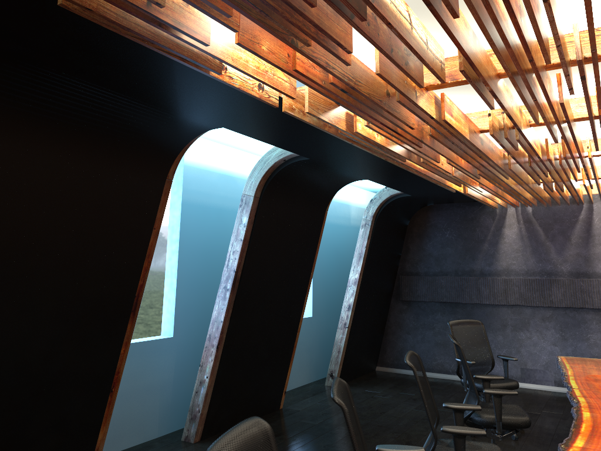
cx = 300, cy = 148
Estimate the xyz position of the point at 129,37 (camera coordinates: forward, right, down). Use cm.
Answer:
(244, -81, -52)

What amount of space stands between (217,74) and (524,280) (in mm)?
7599

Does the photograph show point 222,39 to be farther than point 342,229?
No

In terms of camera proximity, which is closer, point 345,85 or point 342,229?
point 345,85

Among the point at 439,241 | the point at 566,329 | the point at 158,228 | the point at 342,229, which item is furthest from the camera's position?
the point at 342,229

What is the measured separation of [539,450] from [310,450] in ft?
8.03

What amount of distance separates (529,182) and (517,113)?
3.07m

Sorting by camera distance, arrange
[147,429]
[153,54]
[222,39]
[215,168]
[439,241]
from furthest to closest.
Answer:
[439,241] → [215,168] → [147,429] → [153,54] → [222,39]

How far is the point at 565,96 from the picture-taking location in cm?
357

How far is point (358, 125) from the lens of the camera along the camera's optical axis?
409cm

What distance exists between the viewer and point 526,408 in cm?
712

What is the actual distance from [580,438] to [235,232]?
3.71 meters

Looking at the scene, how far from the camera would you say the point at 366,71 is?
3235 millimetres

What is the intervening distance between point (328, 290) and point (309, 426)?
3360mm

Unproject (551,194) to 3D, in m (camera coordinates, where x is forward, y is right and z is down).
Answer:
(7.52, 3.67, 0.67)

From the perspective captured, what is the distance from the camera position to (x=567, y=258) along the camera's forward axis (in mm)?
8423

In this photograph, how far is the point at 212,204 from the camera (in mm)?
6975

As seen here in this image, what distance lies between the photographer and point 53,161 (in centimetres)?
374

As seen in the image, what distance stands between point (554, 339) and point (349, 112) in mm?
6514

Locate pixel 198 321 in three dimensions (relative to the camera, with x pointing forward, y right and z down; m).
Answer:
(6.50, -1.29, 2.19)

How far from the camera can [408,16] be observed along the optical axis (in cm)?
249

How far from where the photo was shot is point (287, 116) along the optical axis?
4081mm

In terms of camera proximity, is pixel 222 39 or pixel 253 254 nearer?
pixel 222 39
